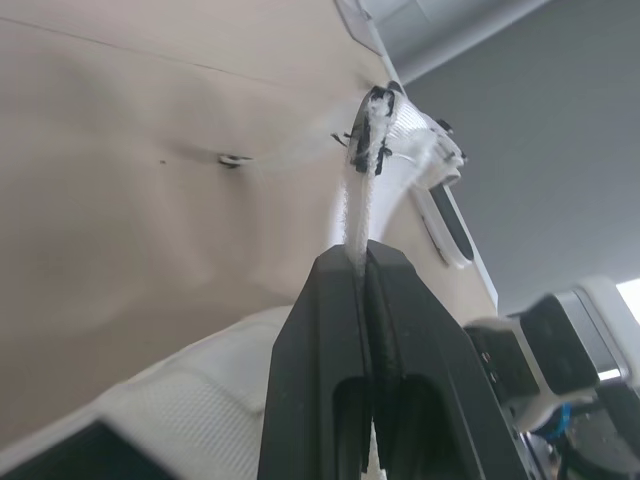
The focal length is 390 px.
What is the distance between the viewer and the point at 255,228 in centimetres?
19.6

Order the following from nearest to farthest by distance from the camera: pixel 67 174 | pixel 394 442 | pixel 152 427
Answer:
pixel 394 442
pixel 152 427
pixel 67 174

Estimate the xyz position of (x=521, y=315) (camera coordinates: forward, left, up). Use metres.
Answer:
(0.204, -0.104, -0.040)

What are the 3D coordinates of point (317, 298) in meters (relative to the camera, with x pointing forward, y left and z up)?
(0.071, 0.001, -0.011)

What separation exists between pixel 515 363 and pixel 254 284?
14.0 centimetres

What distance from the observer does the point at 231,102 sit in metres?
0.22

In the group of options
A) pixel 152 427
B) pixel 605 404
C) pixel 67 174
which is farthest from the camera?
pixel 605 404

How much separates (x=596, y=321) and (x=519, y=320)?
0.04 metres

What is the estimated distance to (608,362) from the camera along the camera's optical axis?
16.8 cm

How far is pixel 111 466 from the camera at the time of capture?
88mm

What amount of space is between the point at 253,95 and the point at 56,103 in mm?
125

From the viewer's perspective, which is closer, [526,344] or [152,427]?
[152,427]

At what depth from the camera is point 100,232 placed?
0.13 m

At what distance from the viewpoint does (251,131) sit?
8.80 inches

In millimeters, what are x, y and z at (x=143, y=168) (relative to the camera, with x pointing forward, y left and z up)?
(155, 70, 28)

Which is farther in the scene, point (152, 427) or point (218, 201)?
point (218, 201)

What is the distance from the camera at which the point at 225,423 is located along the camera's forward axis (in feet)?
0.30

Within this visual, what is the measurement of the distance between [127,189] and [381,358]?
0.12 metres

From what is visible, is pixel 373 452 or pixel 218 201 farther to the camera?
pixel 218 201

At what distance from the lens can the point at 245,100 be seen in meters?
0.23

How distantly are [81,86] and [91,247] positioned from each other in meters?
0.07

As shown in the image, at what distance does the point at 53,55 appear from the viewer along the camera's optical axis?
0.14 metres

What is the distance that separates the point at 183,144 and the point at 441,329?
151 millimetres
